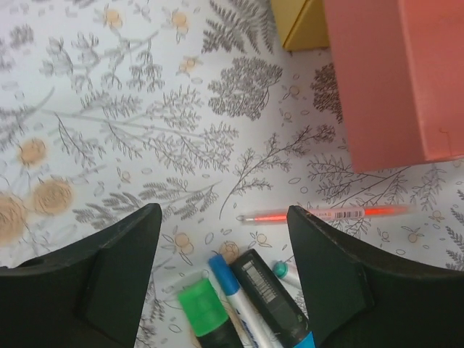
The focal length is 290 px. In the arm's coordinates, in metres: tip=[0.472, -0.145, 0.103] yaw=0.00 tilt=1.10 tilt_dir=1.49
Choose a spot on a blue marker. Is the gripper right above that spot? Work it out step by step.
Blue marker: pixel (237, 299)
Where the gripper would land: (209, 220)
Error right in the image ≈ 0.021 m
Error up in the image ≈ -0.059 m
Image right, in the arm's axes = (cos(yaw), sin(yaw)) = (cos(0.00), sin(0.00)) = (1.000, 0.000)
Image up, in the arm's axes = (-sin(yaw), cos(yaw)) = (0.000, 1.000)
Move = error right × image right + error up × image up = 0.021 × (1.000, 0.000) + (-0.059) × (0.000, 1.000) = (0.021, -0.059) m
Goal = tip + move = (0.472, -0.145) + (0.021, -0.059) = (0.493, -0.204) m
Distance to move = √(0.021² + (-0.059)²) = 0.063 m
Lined up (within 0.02 m)? 0.063 ≥ 0.02, so no
